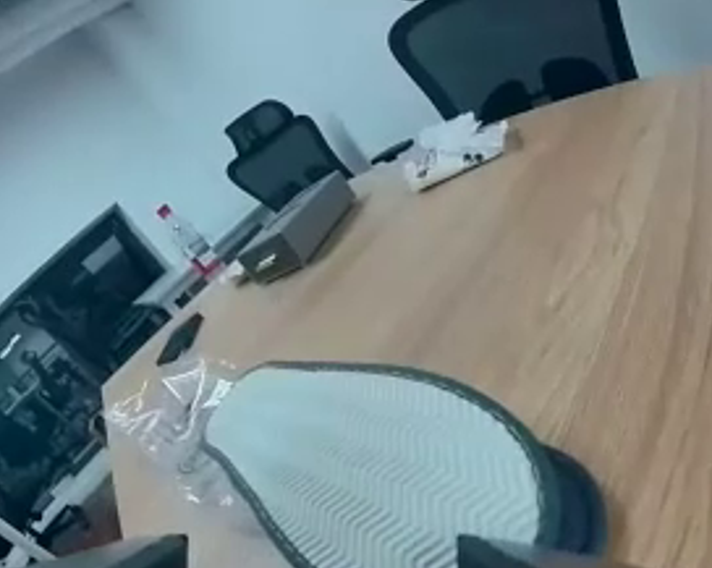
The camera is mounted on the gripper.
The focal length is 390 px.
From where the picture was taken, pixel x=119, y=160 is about 8 ft away.
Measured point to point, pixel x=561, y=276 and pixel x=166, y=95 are 10 ft apart.
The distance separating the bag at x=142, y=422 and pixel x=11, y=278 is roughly 9 ft.
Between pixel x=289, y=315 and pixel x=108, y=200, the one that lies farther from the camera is pixel x=108, y=200.
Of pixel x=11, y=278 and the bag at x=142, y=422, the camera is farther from pixel x=11, y=278.
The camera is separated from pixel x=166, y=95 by 9 ft.
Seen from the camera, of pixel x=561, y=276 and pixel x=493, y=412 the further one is pixel x=561, y=276.
